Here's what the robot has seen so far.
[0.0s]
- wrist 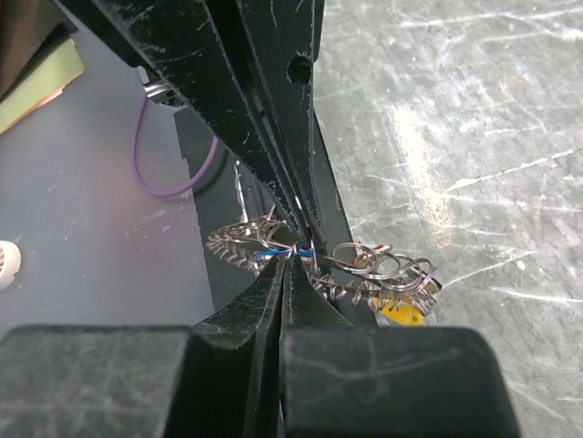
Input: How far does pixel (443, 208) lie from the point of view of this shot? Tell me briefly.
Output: Estimated at 33.7 centimeters.
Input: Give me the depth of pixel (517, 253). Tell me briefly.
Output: I'd estimate 31.2 centimeters.
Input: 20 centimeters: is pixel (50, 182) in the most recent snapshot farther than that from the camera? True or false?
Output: true
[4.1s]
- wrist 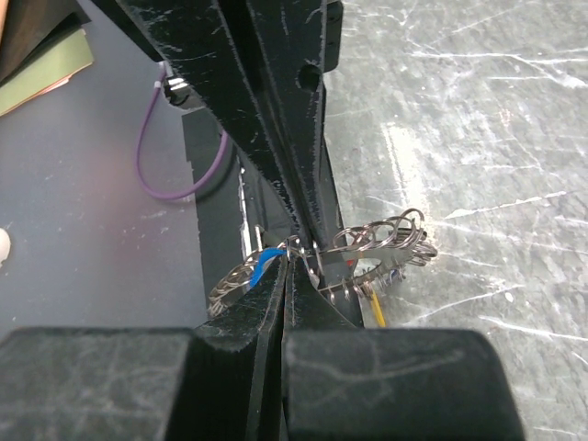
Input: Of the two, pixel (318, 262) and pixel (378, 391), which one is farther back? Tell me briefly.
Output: The farther one is pixel (318, 262).
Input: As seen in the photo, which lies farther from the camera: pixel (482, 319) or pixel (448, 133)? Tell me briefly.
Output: I'd go with pixel (448, 133).
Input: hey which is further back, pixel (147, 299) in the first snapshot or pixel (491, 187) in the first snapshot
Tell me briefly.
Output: Pixel (147, 299) in the first snapshot lies farther out.
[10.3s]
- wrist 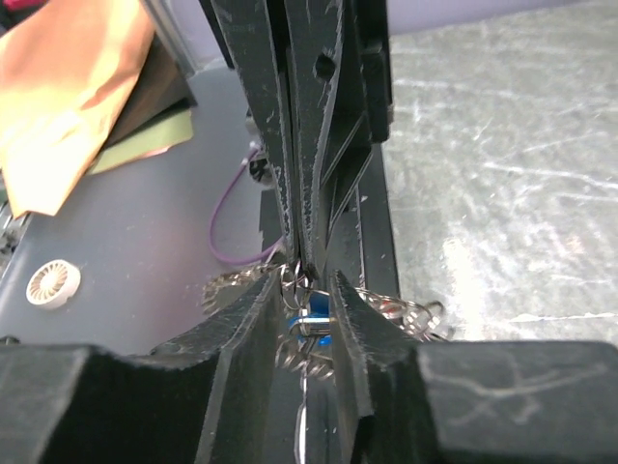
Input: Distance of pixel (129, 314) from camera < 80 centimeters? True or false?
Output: true
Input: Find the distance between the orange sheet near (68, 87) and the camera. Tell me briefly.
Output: Looks like 64.1 centimeters.
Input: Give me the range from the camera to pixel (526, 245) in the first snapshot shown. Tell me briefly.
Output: I'd estimate 31.2 centimeters.
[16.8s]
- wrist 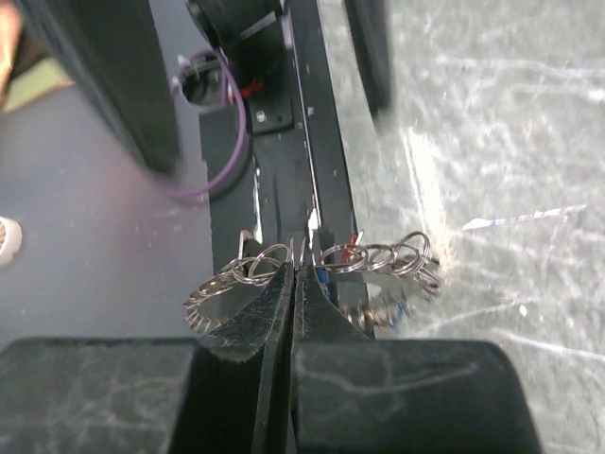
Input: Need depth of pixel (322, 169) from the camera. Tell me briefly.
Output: Estimated at 41.0 centimeters.
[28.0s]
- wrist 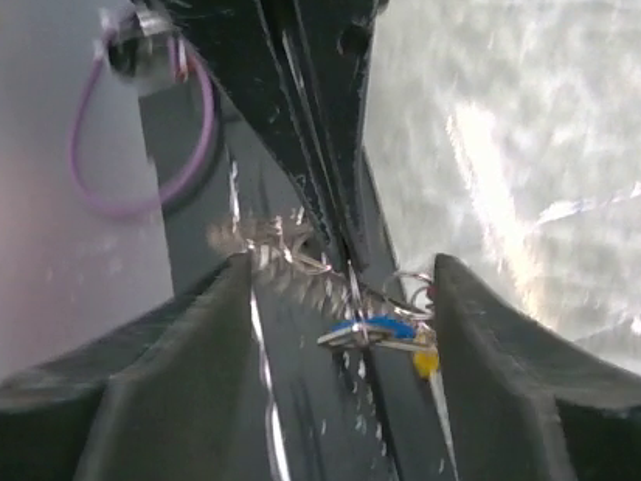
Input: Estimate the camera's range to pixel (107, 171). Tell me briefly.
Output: It's 48.6 centimeters away.
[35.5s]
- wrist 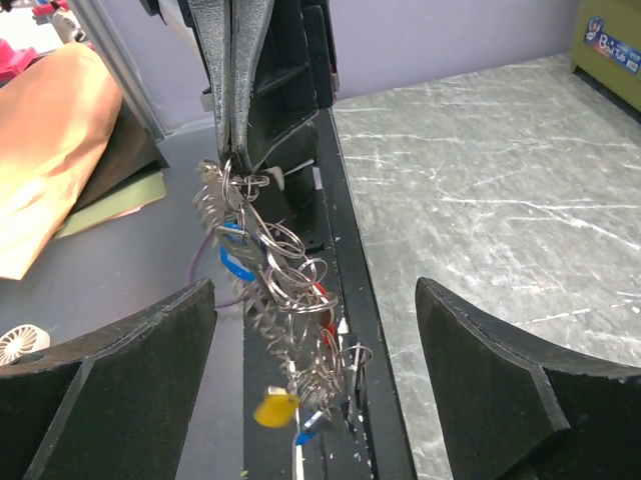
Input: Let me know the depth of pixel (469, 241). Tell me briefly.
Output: 48.6 centimeters, roughly.
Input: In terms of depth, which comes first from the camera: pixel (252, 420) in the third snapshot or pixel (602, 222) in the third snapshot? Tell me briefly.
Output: Pixel (252, 420) in the third snapshot, I think.
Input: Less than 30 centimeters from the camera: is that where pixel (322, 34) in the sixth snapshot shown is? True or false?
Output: true
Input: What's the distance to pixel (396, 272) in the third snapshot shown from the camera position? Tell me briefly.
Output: I'd say 42.0 centimeters.
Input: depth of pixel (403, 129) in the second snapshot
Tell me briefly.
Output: 39.1 centimeters from the camera.
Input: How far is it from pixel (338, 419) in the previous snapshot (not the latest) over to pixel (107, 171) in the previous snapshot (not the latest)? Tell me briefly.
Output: It comes to 26.2 centimeters.
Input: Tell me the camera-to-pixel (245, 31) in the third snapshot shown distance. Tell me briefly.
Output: Its depth is about 13.8 centimeters.
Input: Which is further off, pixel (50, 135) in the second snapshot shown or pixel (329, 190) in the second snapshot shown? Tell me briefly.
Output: Pixel (50, 135) in the second snapshot shown is further.
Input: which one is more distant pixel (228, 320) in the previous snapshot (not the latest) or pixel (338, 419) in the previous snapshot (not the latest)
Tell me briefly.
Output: The more distant is pixel (338, 419) in the previous snapshot (not the latest).
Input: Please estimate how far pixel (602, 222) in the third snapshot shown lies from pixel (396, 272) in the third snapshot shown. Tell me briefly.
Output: Just about 22.1 centimeters.
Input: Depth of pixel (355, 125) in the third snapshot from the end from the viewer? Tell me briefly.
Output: Pixel (355, 125) in the third snapshot from the end sits about 41.5 centimeters away.
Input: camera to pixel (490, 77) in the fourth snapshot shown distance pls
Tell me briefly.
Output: That's 40.0 centimeters.
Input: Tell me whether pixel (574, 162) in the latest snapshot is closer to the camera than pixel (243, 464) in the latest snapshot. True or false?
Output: false
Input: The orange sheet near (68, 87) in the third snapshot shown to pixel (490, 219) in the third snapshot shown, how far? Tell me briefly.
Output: About 69.6 centimeters apart.
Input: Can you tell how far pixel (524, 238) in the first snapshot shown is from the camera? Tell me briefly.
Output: Close to 31.3 centimeters.
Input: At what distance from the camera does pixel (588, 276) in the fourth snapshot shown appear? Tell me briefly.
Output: Roughly 32.7 centimeters from the viewpoint.
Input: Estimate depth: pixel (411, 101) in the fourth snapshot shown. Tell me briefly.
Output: About 41.0 centimeters from the camera.
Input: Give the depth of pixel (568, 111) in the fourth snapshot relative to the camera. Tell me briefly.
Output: Looks like 37.3 centimeters.
